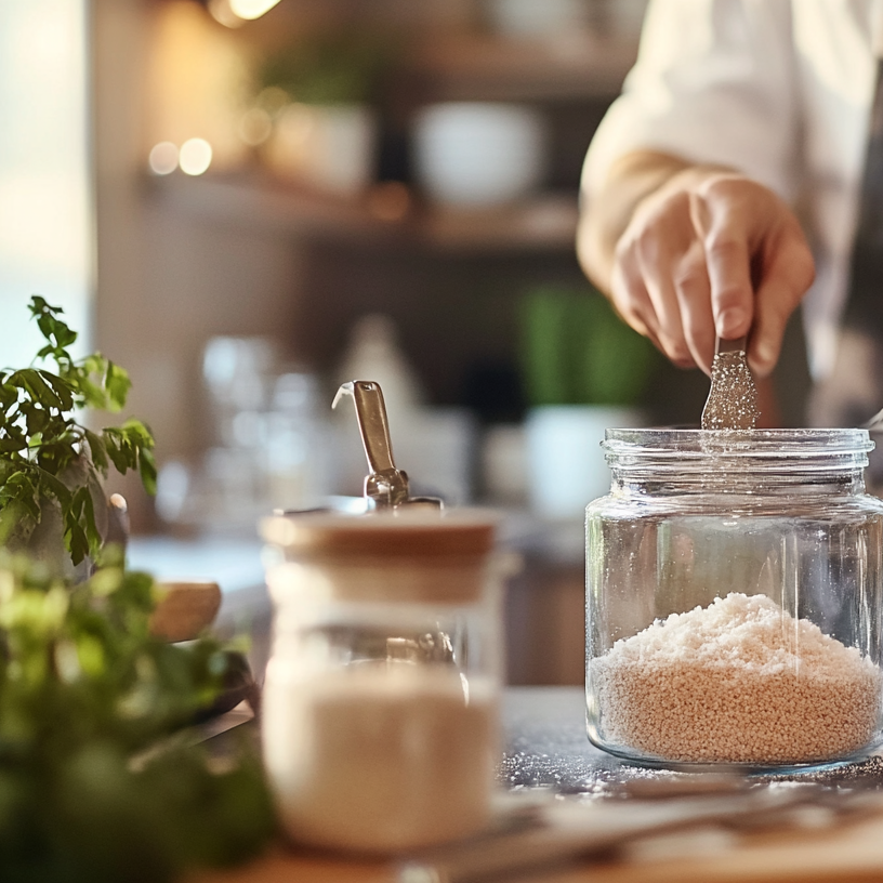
### How long is the wooden jar lid at 379,535 physically? Answer in a sentence.
Based on the photo, the length of the wooden jar lid at 379,535 is estimated at 86 mm.

### Test: the white bowl on shelf width greater than 300 mm?
no

### which is deeper the wooden jar lid at 379,535 or the metal clip on lid at 380,451
Answer in a sentence.
Checking the wooden jar lid at 379,535 against the metal clip on lid at 380,451, the farther from the camera turns out to be the metal clip on lid.

